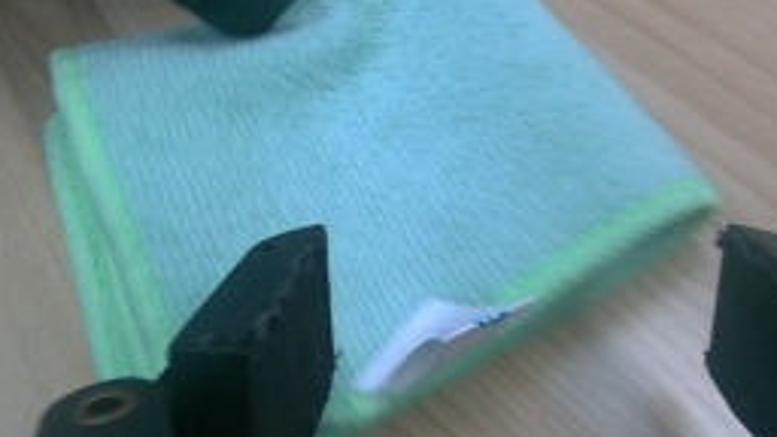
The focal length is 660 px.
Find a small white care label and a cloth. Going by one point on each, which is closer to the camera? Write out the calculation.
Small white care label: pixel (447, 329), depth ≈ 11.8 cm
Cloth: pixel (420, 122), depth ≈ 16.1 cm
Comparison: 11.8 < 16.1
Answer: small white care label
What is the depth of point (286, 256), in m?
0.088
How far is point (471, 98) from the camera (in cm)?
16.1
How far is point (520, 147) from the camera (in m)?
0.148
